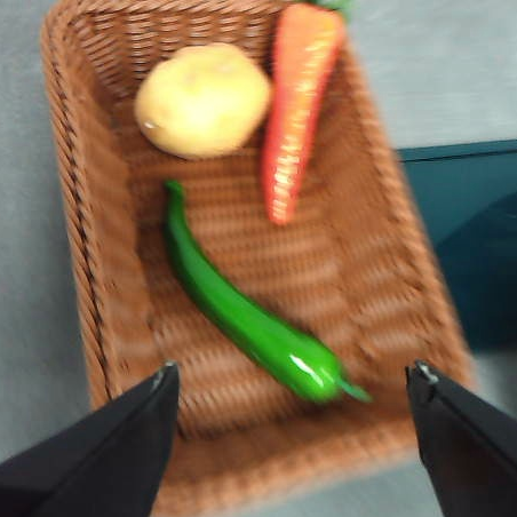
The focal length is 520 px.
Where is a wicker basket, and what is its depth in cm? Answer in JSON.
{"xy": [349, 271], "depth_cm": 35.5}
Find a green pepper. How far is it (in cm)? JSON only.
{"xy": [301, 363], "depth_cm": 28.9}
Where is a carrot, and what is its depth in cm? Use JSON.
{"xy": [311, 31], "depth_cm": 35.1}
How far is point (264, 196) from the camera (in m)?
0.359
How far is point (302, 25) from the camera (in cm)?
35.2
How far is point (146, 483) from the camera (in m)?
0.108
